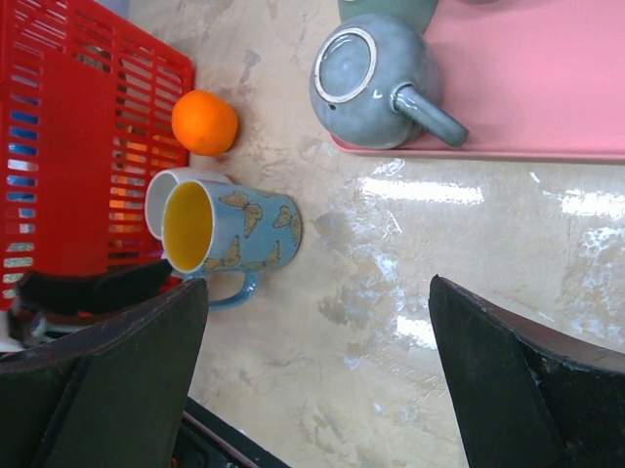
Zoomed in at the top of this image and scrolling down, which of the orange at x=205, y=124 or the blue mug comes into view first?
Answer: the orange
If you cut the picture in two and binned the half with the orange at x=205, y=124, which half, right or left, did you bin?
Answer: left
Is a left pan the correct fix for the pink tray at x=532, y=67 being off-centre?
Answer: no
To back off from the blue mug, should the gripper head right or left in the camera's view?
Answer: right
